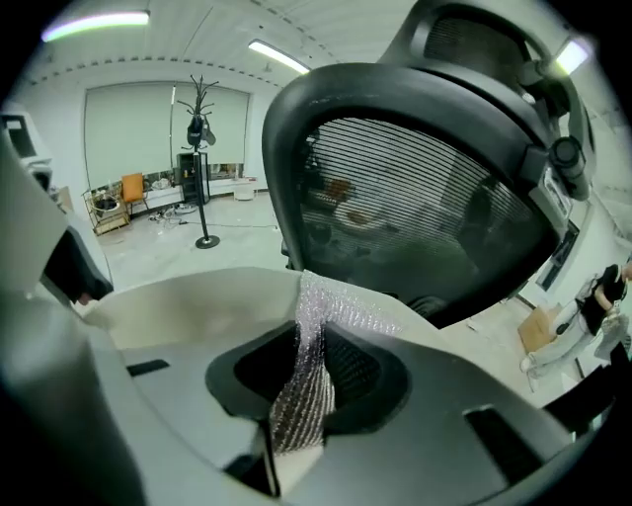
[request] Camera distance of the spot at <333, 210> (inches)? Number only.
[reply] 5.7
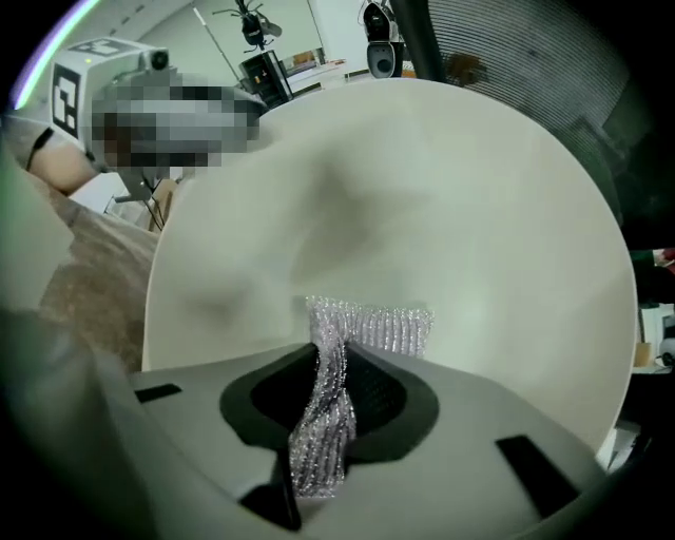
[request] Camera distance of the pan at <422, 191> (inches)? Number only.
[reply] 4.8
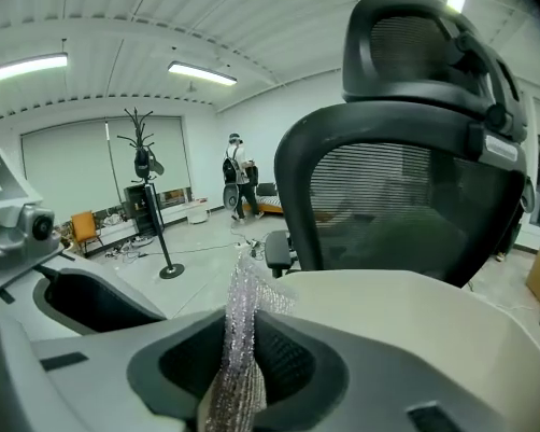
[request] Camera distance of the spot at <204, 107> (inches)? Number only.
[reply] 137.9
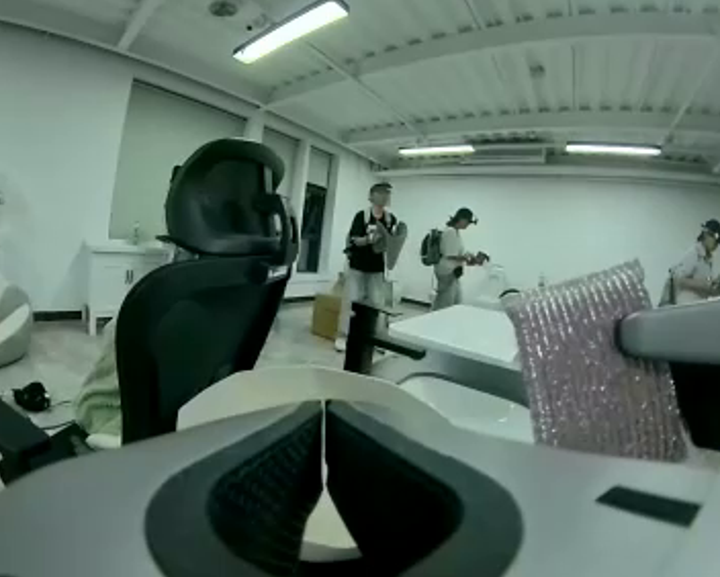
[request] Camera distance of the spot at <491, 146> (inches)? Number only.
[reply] 163.1
